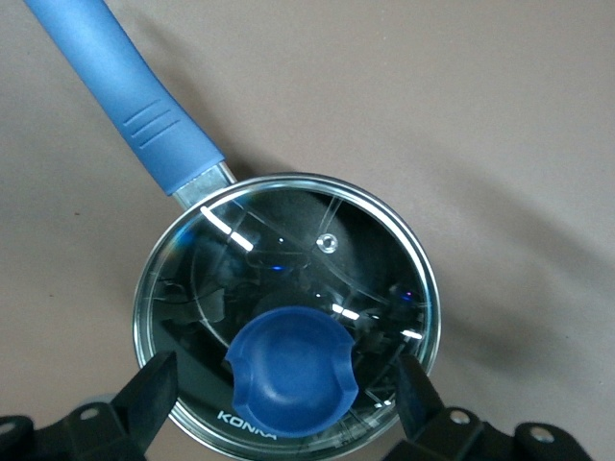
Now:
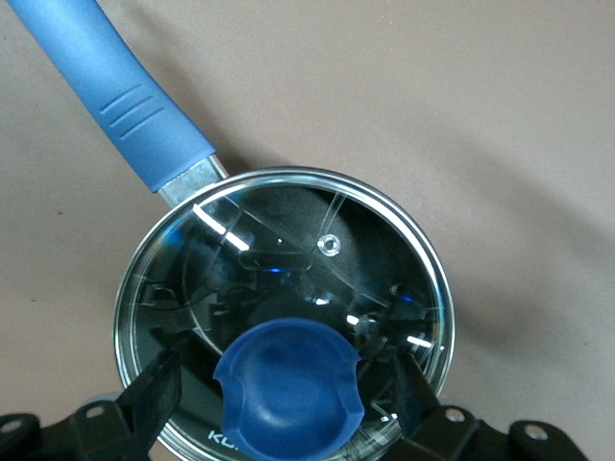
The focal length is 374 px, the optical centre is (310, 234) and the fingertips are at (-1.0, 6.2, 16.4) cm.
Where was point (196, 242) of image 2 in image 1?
[205, 241]
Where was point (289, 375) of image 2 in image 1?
[291, 357]
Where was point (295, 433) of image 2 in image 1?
[297, 410]
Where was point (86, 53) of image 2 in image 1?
[112, 72]
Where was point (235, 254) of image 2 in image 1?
[242, 253]
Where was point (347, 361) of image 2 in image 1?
[343, 345]
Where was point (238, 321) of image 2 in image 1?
[246, 310]
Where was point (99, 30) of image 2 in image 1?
[124, 52]
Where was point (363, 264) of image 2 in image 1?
[359, 262]
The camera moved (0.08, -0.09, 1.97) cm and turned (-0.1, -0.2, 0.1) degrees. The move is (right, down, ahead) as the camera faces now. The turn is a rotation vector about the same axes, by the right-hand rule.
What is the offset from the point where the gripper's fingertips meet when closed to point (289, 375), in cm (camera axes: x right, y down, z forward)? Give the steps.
Same point in image 1: (291, 357)
Lens distortion: small
Without the rotation = (291, 357) rotated by (0.1, 0.2, -0.1) degrees = (293, 356)
Shift in y = 356 - 375 = -19 px
Pixels from centre = 356 - 234 = 122 px
Depth = (focal length * move down - pixels from centre * move ahead) / shift = (374 * (-0.09) - 122 * 1.97) / (-19) = (-33.66 - 240.34) / (-19) = -274 / (-19) = 14.4 cm
Right of the camera = (x - centre x) * depth / focal length = (289 - 310) * 14.4 / 374 = -0.8 cm
Down from the camera = (y - centre y) * depth / focal length = (375 - 234) * 14.4 / 374 = 5.4 cm
Offset = (right, down, depth) - fingertips = (-0.8, 5.4, 14.4) - (-1.0, 6.2, 16.4) = (0.2, -0.8, -2.0) cm
Between the fingers? yes
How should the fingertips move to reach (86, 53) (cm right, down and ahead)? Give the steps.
Same point in image 1: (112, 72)
Lens distortion: small
Without the rotation = (112, 72) rotated by (0.1, 0.2, -0.1) degrees = (113, 72)
Shift in x = 113 - 86 = 27 px
Pixels from centre = 113 - 310 = -197 px
Depth = (focal length * move right - pixels from centre * move ahead) / shift = (374 * 0.08 - (-197) * 1.97) / 27 = (29.92 - (-388.09)) / 27 = 418.01 / 27 = 15.5 cm
Right of the camera ~ -9.4 cm
Down from the camera ~ -7.6 cm
Offset = (right, down, depth) - fingertips = (-9.4, -7.6, 15.5) - (-1.0, 6.2, 16.4) = (-8.4, -13.8, -0.9) cm
Between the fingers? no
